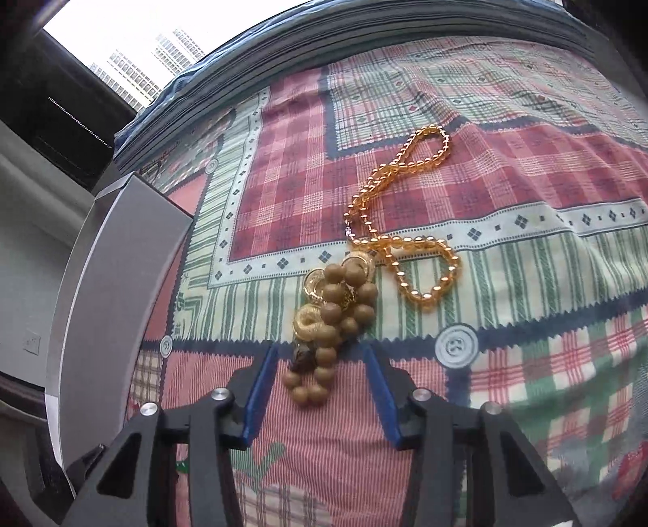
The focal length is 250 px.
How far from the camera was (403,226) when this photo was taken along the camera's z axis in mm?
150

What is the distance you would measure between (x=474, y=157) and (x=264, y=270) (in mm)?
180

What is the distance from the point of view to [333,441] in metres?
0.119

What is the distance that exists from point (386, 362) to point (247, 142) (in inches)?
12.26

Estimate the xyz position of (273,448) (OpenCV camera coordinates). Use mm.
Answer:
(-30, 107, 131)

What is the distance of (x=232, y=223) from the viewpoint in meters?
0.225

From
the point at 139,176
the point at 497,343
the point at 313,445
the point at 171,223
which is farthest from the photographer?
the point at 171,223

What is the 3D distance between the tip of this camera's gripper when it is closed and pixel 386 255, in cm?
6.6

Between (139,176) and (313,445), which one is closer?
(313,445)

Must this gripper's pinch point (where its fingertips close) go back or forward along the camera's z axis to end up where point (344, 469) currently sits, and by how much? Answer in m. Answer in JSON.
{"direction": "back", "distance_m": 0.020}

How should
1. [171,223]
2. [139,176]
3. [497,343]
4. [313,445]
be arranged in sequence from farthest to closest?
1. [171,223]
2. [139,176]
3. [313,445]
4. [497,343]

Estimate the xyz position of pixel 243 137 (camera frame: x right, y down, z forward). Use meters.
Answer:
(-0.106, -0.199, 0.294)

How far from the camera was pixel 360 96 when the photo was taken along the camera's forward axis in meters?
0.225

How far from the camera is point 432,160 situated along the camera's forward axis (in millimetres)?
154

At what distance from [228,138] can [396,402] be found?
38.6 centimetres

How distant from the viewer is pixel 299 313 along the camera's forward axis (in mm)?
150

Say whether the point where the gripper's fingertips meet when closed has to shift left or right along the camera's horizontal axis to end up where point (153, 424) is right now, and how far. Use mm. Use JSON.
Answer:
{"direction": "left", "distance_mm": 54}

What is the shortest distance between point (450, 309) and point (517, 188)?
9.4 cm

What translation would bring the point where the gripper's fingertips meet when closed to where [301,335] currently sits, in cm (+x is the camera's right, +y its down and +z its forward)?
(-1.2, -0.4, 1.5)

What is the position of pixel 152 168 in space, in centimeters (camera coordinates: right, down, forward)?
(-41.1, -27.3, 46.2)

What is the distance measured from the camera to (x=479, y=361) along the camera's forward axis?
103 millimetres

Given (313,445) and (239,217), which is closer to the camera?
(313,445)

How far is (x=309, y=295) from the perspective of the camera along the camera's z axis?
0.497 ft

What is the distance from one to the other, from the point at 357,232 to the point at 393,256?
0.032 m

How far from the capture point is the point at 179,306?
0.713 feet

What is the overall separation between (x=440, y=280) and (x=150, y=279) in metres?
0.279

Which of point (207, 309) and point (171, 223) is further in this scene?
point (171, 223)
